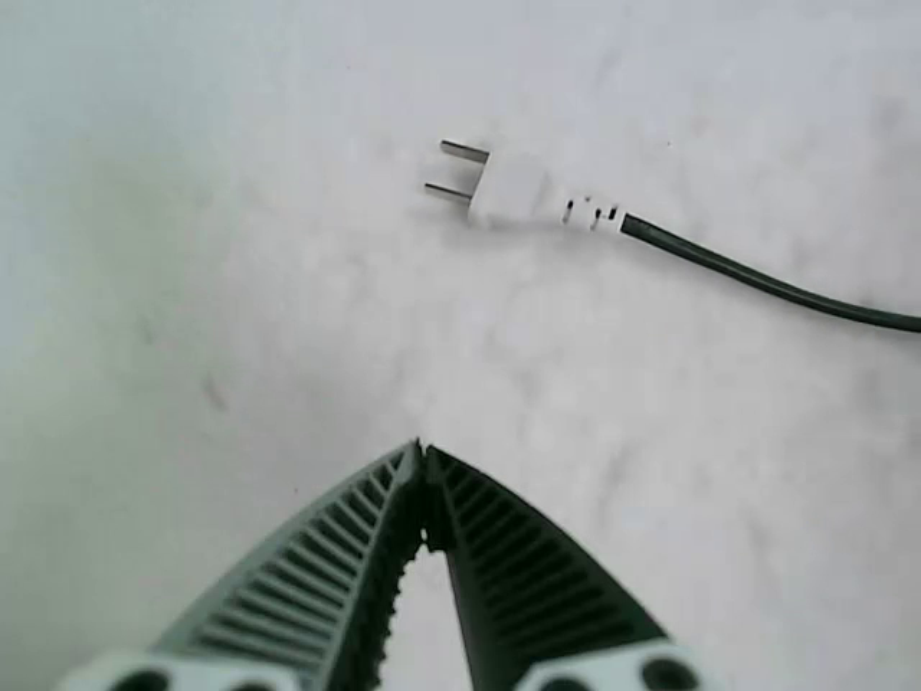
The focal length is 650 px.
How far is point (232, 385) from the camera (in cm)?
16.3
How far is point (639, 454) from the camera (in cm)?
15.2
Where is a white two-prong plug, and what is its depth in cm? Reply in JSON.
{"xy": [515, 193], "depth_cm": 15.3}
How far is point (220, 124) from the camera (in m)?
0.171
